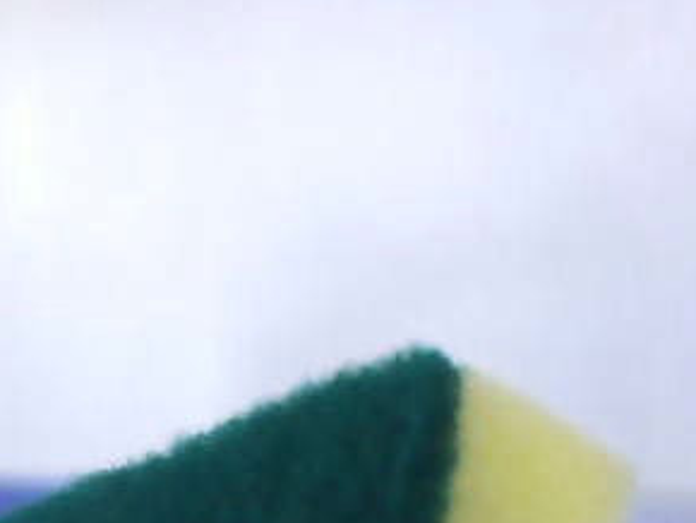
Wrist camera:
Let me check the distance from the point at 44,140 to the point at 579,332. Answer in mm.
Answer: approx. 135 millimetres
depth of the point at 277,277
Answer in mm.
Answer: approx. 209 millimetres
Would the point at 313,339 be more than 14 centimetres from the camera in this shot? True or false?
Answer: true
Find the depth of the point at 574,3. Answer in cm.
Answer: approx. 18.5 centimetres
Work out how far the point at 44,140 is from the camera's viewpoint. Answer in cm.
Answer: approx. 25.0 centimetres
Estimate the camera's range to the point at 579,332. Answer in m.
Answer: approx. 0.174 metres
